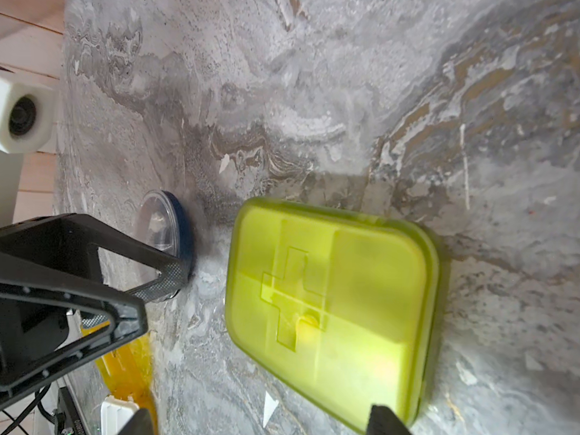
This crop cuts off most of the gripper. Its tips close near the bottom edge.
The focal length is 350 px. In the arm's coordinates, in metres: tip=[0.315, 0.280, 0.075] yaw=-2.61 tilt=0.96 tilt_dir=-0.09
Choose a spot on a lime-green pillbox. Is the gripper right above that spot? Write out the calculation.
Lime-green pillbox: pixel (331, 303)
Where the gripper would land: (358, 387)
Offset right in the picture ≈ -0.010 m
Offset up in the picture ≈ 0.026 m
Picture right, in the arm's axes = (cos(yaw), sin(yaw)) = (cos(-2.61), sin(-2.61)) = (-0.862, -0.507)
Picture up, in the arm's axes = (-sin(yaw), cos(yaw)) = (0.507, -0.862)
Move = offset right × picture right + offset up × picture up = -0.010 × (-0.862, -0.507) + 0.026 × (0.507, -0.862) = (0.022, -0.017) m
Target = tip + move = (0.315, 0.280) + (0.022, -0.017) = (0.337, 0.263) m
Distance to move = √(0.022² + (-0.017)²) = 0.028 m
Lined up (within 0.02 m)? 0.028 ≥ 0.02, so no
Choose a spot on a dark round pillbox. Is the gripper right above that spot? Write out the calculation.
Dark round pillbox: pixel (162, 228)
Where the gripper would land: (358, 387)
Offset right in the picture ≈ -0.165 m
Offset up in the picture ≈ 0.054 m
Picture right, in the arm's axes = (cos(yaw), sin(yaw)) = (cos(-2.61), sin(-2.61)) = (-0.862, -0.507)
Picture up, in the arm's axes = (-sin(yaw), cos(yaw)) = (0.507, -0.862)
Move = offset right × picture right + offset up × picture up = -0.165 × (-0.862, -0.507) + 0.054 × (0.507, -0.862) = (0.170, 0.037) m
Target = tip + move = (0.315, 0.280) + (0.170, 0.037) = (0.485, 0.317) m
Distance to move = √(0.170² + 0.037²) = 0.174 m
Lined up (within 0.02 m)? 0.174 ≥ 0.02, so no
